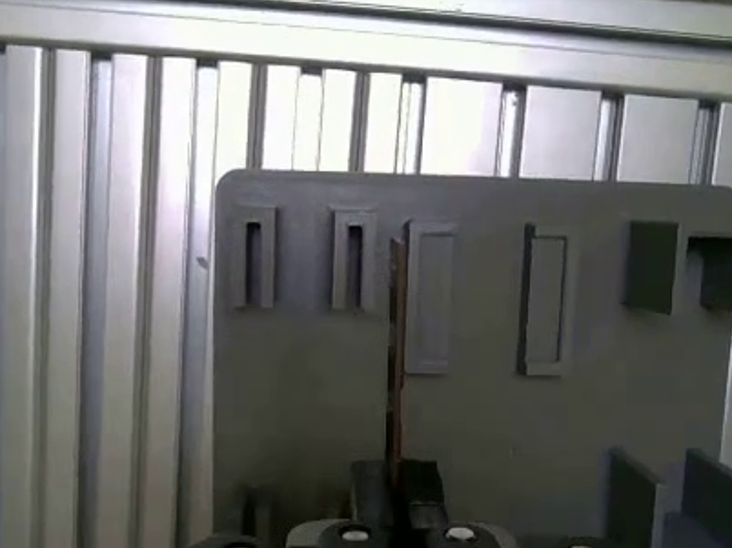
Would the grey plastic plate at 299,416 be more than 0.54 m from the camera in this shot?
no
What's the camera's distance to pixel 319,233?
0.273 m
I'd like the distance from the camera to pixel 50,381.
0.278 m
